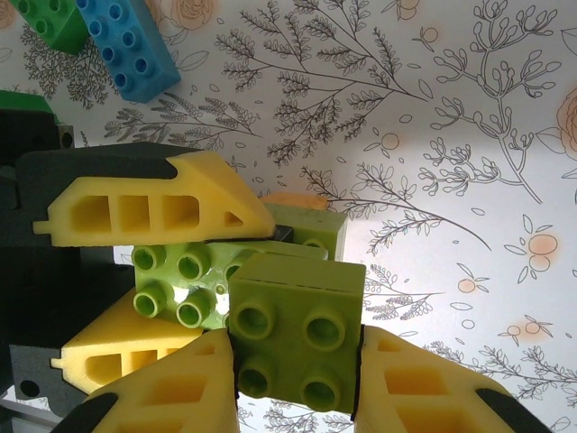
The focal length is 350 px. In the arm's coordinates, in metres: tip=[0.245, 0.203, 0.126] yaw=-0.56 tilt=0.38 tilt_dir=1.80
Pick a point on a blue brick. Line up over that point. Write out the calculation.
Blue brick: at (126, 54)
Spot straight below the gripper: (295, 350)
Offset right in the picture ≈ -0.123 m
Offset up in the picture ≈ 0.108 m
Picture right, in the arm's axes = (cos(yaw), sin(yaw)) = (cos(-0.56), sin(-0.56)) = (0.847, -0.531)
Picture up, in the arm's axes = (-sin(yaw), cos(yaw)) = (0.531, 0.847)
Move = offset right × picture right + offset up × picture up = -0.123 × (0.847, -0.531) + 0.108 × (0.531, 0.847) = (-0.047, 0.157) m
New position = tip + move = (0.245, 0.203) + (-0.047, 0.157) = (0.198, 0.360) m
Length of the move = √((-0.047)² + 0.157²) = 0.164 m
Lined up already (within 0.02 m)? 0.164 ≥ 0.02, so no
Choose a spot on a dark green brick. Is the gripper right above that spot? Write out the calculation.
Dark green brick: at (50, 23)
Spot straight below the gripper: (295, 350)
Offset right in the picture ≈ -0.174 m
Offset up in the picture ≈ 0.129 m
Picture right, in the arm's axes = (cos(yaw), sin(yaw)) = (cos(-0.56), sin(-0.56)) = (0.847, -0.531)
Picture up, in the arm's axes = (-sin(yaw), cos(yaw)) = (0.531, 0.847)
Move = offset right × picture right + offset up × picture up = -0.174 × (0.847, -0.531) + 0.129 × (0.531, 0.847) = (-0.079, 0.202) m
New position = tip + move = (0.245, 0.203) + (-0.079, 0.202) = (0.166, 0.405) m
Length of the move = √((-0.079)² + 0.202²) = 0.217 m
Lined up (within 0.02 m)? 0.217 ≥ 0.02, so no
